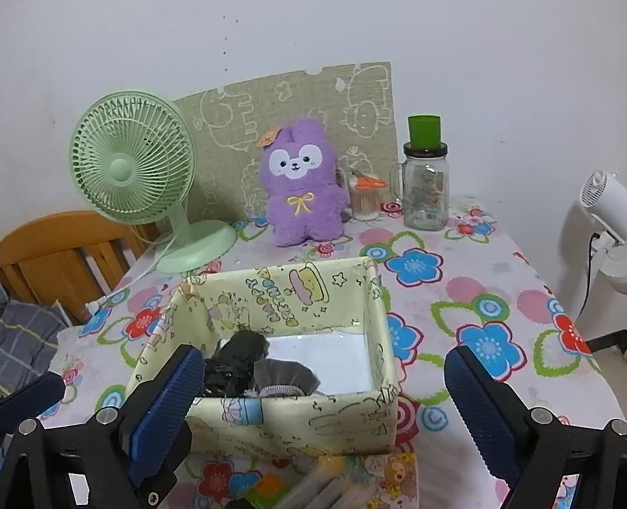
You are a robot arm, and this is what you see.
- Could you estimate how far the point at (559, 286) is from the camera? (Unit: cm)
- approx. 71.3 centimetres
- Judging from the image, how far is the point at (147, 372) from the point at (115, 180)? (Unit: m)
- approx. 0.308 metres
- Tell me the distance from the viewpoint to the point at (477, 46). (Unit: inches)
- approx. 17.7 inches
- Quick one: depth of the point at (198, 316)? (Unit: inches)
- approx. 12.5 inches
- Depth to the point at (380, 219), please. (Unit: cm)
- approx. 56.9 centimetres
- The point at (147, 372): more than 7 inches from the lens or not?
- yes
